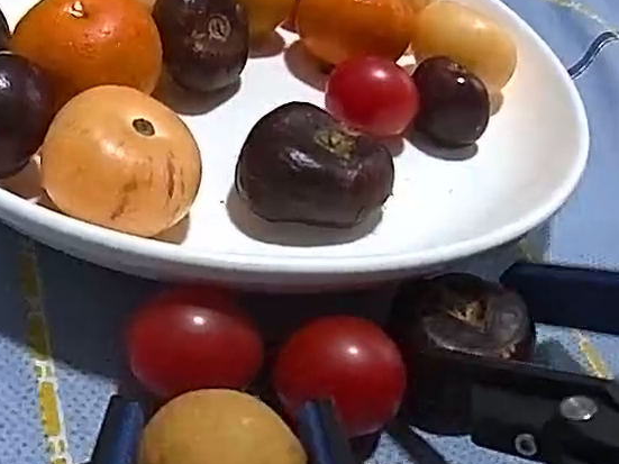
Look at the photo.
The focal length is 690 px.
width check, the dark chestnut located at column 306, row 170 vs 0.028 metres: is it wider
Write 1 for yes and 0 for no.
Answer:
1
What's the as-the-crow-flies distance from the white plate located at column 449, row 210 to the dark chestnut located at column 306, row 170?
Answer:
The distance is about 0.059 metres.
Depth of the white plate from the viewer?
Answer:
It's about 0.212 metres away.
